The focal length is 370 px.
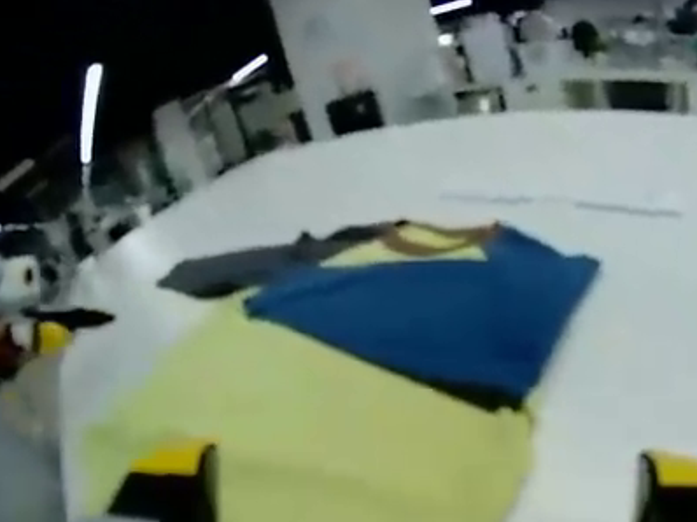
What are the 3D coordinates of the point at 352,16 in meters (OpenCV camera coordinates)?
(-0.064, -1.923, 2.440)

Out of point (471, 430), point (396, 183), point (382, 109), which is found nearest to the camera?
point (471, 430)

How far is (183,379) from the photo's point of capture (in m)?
0.32

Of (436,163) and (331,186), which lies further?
(331,186)

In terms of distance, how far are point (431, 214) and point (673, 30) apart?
6284mm

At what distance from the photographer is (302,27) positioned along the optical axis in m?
2.77

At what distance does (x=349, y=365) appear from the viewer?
0.25 metres

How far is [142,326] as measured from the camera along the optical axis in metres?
0.47

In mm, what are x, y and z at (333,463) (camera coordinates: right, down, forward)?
(-13, 114, 186)

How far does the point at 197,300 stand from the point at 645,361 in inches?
19.54

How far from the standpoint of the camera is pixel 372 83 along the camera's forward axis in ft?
8.88

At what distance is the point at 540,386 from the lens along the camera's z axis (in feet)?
0.58

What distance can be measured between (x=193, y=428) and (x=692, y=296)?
39.1cm

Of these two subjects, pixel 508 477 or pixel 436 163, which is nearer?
pixel 508 477

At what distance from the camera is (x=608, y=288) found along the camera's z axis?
0.722 feet

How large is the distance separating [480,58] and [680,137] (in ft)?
6.60

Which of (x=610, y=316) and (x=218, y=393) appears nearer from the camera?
(x=610, y=316)

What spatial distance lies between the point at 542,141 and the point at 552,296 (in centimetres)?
49.7

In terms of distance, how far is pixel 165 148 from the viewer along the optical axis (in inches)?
196.80

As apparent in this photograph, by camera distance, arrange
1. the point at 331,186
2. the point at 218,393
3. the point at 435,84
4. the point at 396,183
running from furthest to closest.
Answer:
the point at 435,84 > the point at 331,186 > the point at 396,183 > the point at 218,393

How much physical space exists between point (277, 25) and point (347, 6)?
84.6 cm

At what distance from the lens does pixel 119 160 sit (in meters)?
4.58

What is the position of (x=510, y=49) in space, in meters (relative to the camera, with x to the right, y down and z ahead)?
(0.992, -1.432, 1.969)
